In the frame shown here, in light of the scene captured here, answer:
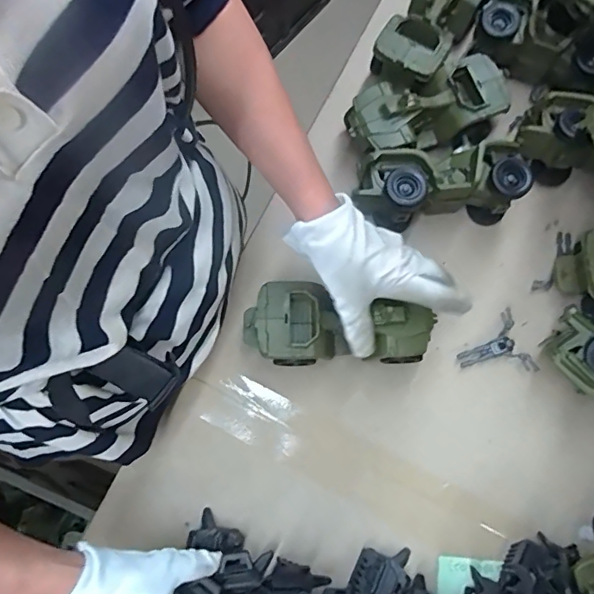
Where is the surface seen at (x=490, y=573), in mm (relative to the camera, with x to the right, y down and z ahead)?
(196, 281, 490)

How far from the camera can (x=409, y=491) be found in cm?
51.6

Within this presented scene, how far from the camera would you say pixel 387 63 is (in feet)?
1.896

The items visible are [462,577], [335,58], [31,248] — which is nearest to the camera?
[31,248]

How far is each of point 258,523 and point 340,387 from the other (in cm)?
16.3

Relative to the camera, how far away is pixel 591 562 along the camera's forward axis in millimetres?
424

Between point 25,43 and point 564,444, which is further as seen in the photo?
point 564,444

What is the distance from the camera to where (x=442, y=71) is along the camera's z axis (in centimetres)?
56.7

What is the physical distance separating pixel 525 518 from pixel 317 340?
0.287 meters

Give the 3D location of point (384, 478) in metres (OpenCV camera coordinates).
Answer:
(0.094, 0.195, 0.519)

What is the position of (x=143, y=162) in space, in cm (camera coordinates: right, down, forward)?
(-8.5, -7.4, 27.8)

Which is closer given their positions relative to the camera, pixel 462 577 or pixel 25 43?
pixel 25 43

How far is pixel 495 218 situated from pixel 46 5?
0.519 meters

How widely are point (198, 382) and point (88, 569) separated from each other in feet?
0.660

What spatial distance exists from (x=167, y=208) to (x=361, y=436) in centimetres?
33.5

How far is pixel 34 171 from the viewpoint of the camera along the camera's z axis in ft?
0.674

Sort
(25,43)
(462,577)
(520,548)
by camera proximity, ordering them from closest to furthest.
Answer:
(25,43) < (520,548) < (462,577)

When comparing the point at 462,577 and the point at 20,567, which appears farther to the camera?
the point at 462,577

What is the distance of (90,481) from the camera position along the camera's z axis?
1013 mm

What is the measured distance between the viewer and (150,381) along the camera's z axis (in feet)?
1.059

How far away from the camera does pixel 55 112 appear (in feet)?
0.655

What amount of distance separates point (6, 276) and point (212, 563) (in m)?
0.350

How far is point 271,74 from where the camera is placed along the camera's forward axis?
15.37 inches
